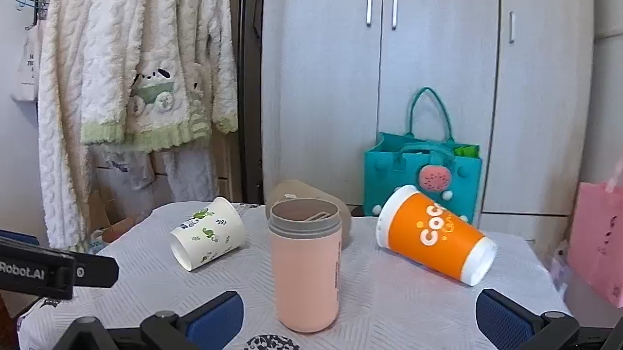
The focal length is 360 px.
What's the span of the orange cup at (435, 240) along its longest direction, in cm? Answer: Somewhere around 15.1cm.
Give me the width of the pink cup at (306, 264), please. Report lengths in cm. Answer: Maybe 5.7cm.
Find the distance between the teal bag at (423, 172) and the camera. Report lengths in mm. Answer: I'd say 871mm.
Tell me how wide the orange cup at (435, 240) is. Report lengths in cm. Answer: I'd say 7.4cm.
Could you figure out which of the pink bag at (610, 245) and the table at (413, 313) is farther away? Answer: the pink bag
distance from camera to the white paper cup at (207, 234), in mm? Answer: 401mm or so.
